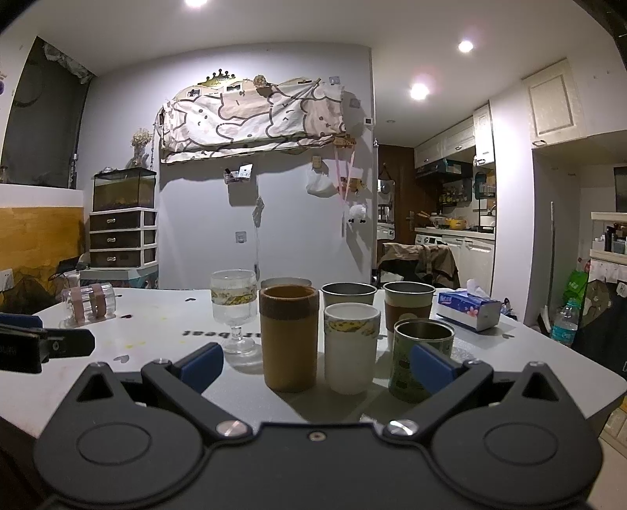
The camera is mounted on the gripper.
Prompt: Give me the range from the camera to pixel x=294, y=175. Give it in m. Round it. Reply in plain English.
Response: Depth: 1.4 m.

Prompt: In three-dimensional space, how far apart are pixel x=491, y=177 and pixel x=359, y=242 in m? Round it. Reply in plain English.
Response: It comes to 1.7 m.

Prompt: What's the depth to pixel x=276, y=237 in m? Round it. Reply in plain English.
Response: Somewhere near 1.4 m.

